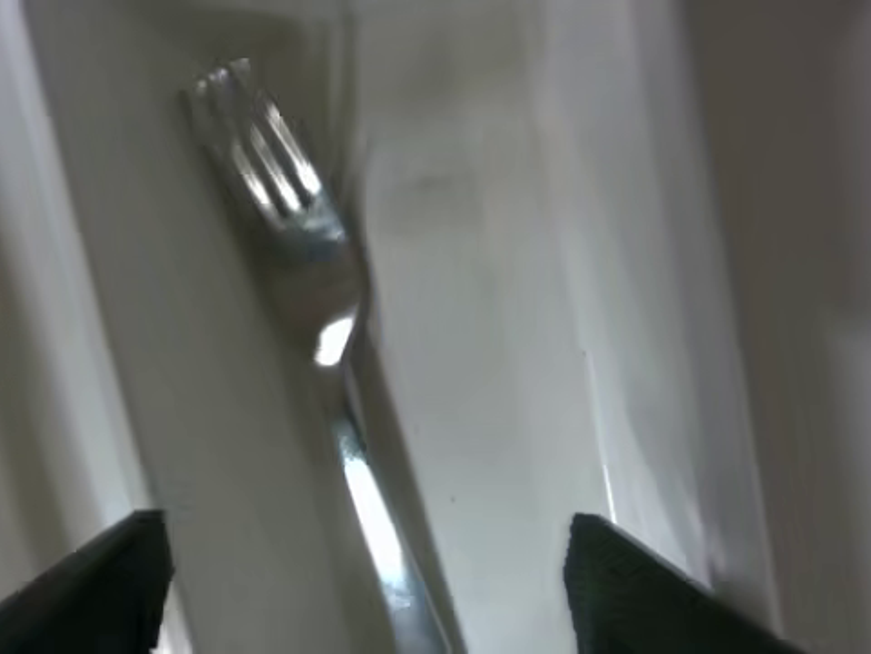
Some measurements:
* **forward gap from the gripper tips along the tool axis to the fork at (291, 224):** 0.066m
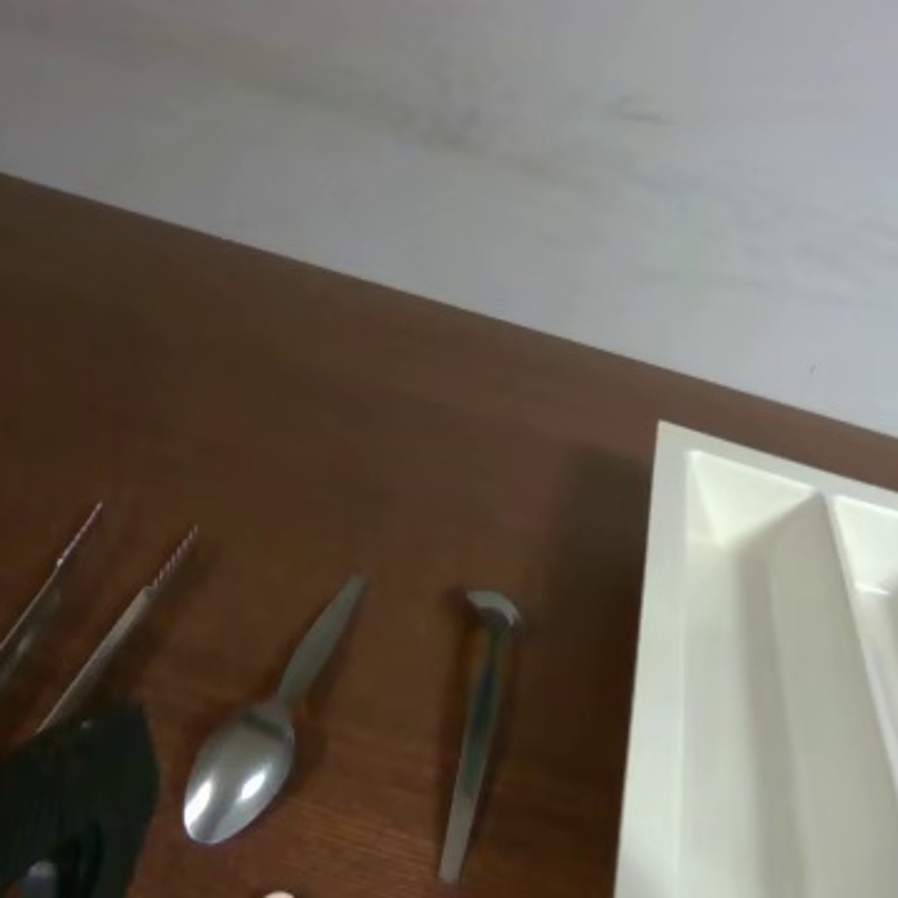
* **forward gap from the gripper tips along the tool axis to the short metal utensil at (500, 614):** 0.214m
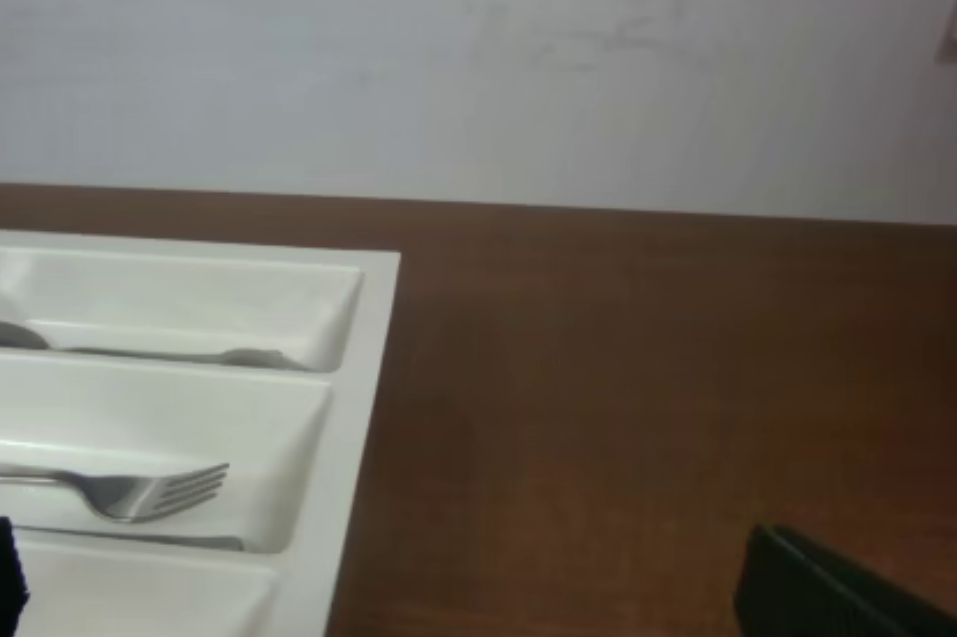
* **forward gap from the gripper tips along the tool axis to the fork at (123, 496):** 0.188m
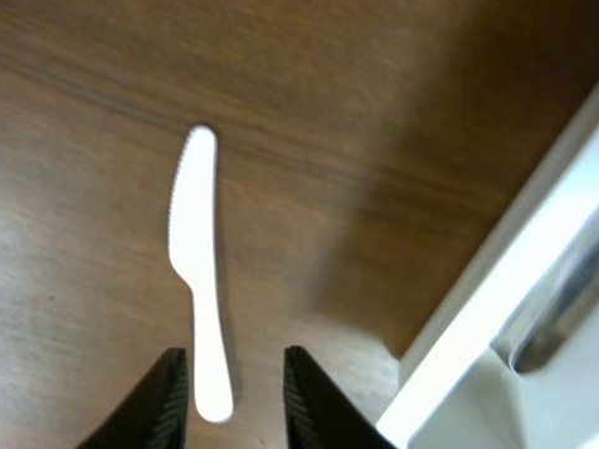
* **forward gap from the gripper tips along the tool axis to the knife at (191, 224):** 0.109m
